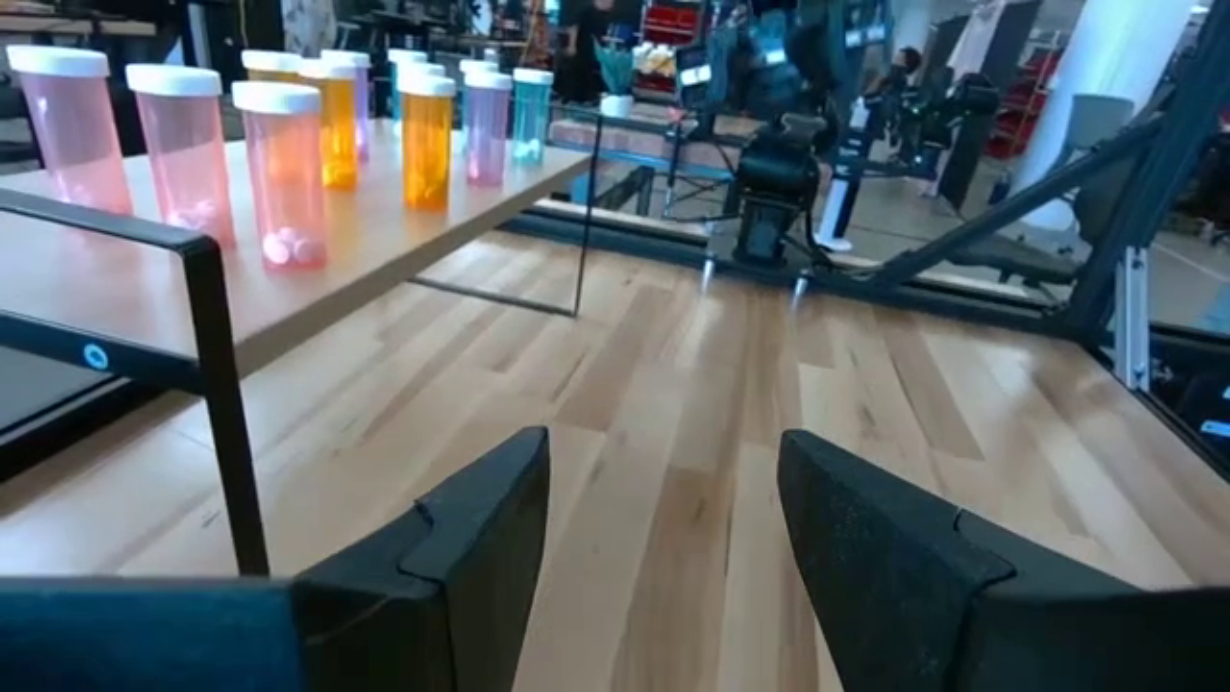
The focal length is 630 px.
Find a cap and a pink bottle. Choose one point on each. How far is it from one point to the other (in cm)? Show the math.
Cap: pixel (262, 97), depth ~ 20.1 cm
Pink bottle: pixel (177, 89), depth ~ 20.1 cm
Gap in the image plane ~ 2.8 cm
Depth gap = 20.1 - 20.1 = 0.0 cm
Straight-line distance = sqrt(gap in the image plane**2 + depth gap**2) = sqrt(2.8**2 + 0.0**2) = 2.8 cm
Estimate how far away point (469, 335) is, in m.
0.518
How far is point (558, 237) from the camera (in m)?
0.773
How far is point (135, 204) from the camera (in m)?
0.261
